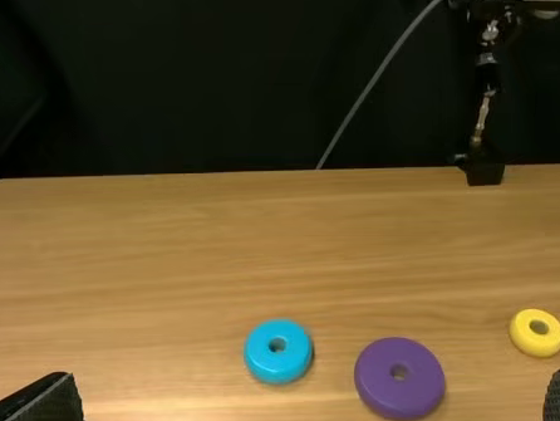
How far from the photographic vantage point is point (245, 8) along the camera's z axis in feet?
2.153

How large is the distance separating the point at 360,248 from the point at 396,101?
10.97 inches

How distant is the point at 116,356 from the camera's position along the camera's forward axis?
0.462m

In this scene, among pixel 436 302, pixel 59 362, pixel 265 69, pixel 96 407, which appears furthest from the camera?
pixel 265 69

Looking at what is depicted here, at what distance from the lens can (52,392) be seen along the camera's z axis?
7.5 cm

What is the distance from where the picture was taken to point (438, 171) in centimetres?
68.1

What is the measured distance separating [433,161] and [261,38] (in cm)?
33.3

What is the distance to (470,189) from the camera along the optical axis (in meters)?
0.647

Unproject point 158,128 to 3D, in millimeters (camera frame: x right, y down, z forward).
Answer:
(-179, -121, 746)

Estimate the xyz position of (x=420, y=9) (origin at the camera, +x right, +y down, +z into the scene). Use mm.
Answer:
(188, -270, 659)

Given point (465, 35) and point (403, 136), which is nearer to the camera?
point (465, 35)

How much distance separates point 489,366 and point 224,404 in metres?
0.242

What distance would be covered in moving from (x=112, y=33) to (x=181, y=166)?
0.693 feet

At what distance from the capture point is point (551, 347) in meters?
0.428

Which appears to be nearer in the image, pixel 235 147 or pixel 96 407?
pixel 96 407

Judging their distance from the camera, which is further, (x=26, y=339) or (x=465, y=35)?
(x=465, y=35)

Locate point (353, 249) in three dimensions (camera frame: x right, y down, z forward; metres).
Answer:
(0.085, 0.045, 0.564)

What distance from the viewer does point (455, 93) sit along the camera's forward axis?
72.7 cm

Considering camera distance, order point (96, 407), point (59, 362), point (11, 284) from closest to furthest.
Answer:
point (96, 407), point (59, 362), point (11, 284)

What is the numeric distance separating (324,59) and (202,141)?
0.219m

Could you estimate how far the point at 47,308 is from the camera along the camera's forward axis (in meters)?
0.510

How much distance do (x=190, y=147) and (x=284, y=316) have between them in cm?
36.8

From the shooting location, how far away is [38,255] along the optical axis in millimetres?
574
